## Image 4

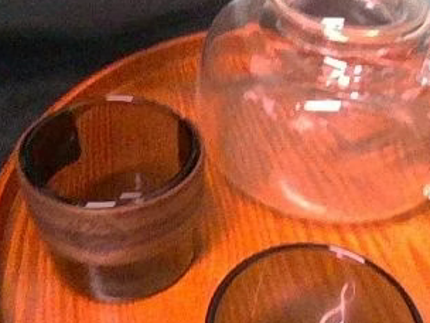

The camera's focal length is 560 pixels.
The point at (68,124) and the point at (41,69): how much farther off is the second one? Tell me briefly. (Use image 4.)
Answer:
Around 133 millimetres, I think.
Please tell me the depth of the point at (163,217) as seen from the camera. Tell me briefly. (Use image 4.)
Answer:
I'd estimate 206 millimetres.
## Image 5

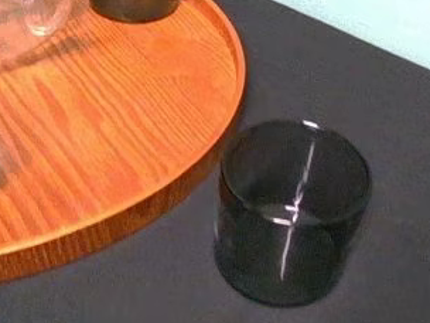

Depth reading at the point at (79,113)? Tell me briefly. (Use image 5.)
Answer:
Close to 342 millimetres.
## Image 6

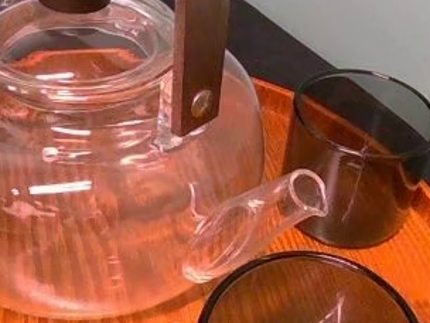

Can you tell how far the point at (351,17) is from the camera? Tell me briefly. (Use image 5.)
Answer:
It's about 446 millimetres away.
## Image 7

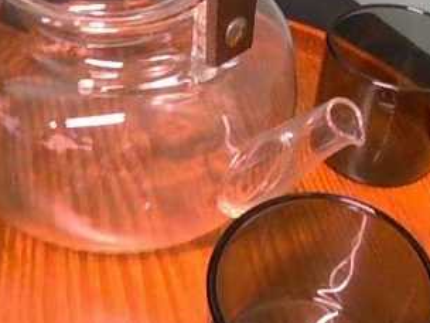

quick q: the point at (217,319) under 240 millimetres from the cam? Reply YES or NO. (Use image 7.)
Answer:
YES
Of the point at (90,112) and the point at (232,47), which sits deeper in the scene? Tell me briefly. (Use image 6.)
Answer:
My answer is the point at (232,47).
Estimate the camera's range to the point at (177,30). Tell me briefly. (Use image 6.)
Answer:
167 millimetres, roughly.
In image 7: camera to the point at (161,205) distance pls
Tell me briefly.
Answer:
It's 208 millimetres away.
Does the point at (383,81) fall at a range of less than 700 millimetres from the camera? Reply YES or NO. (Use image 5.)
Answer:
YES
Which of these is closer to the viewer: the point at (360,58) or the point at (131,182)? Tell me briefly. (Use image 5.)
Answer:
The point at (131,182) is closer.
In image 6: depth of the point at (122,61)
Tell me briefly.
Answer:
Estimated at 199 millimetres.
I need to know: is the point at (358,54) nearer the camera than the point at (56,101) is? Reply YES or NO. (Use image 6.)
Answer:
NO
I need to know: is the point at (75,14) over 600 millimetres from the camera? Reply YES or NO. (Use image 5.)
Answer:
NO
